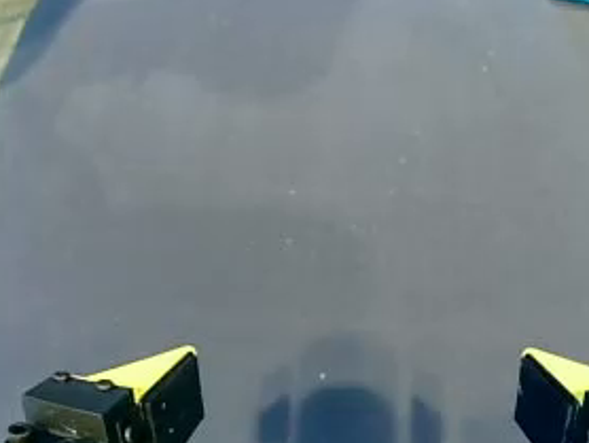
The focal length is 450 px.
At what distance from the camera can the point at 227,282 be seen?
33.4 centimetres

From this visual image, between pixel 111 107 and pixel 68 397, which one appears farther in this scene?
pixel 111 107

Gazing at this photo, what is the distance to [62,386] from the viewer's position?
7.8cm

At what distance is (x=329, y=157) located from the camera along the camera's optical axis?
14.03 inches

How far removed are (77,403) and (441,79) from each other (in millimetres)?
378

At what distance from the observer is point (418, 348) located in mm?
302

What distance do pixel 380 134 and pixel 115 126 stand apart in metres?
0.244

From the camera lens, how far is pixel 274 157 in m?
0.362

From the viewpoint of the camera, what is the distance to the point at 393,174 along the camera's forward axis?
34.6 cm

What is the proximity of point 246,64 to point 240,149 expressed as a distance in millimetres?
89

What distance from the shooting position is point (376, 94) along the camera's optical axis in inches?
14.58

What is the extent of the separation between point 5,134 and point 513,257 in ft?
1.682

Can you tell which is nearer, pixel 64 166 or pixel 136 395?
pixel 136 395

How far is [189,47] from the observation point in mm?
411

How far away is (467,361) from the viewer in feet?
0.965

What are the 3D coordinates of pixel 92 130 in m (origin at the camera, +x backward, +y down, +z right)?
(-0.395, -0.084, -0.198)

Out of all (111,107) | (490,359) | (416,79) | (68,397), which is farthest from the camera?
(111,107)

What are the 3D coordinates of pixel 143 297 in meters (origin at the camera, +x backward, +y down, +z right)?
(-0.338, 0.061, -0.121)

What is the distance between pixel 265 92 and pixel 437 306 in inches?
9.08

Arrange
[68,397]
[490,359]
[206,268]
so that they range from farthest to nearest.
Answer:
[206,268] → [490,359] → [68,397]

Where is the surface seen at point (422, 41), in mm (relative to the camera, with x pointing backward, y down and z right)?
(-384, -170, 118)

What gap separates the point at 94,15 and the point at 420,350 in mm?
489

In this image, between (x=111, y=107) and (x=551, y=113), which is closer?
(x=551, y=113)
